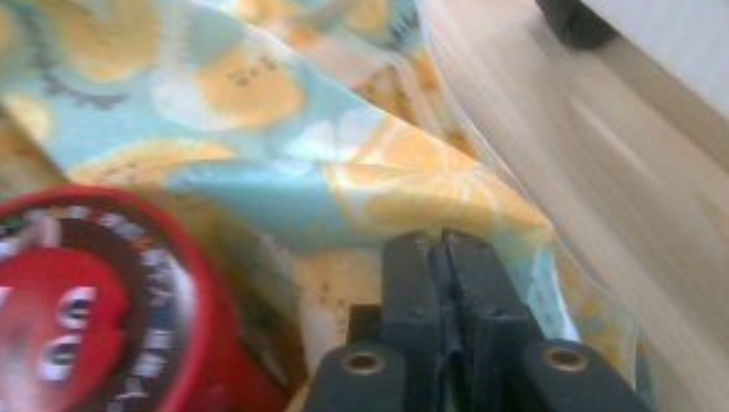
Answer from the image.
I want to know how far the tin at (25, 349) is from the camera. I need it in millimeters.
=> 90 mm
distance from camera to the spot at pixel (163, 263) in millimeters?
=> 98 mm
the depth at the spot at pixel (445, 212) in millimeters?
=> 97 mm
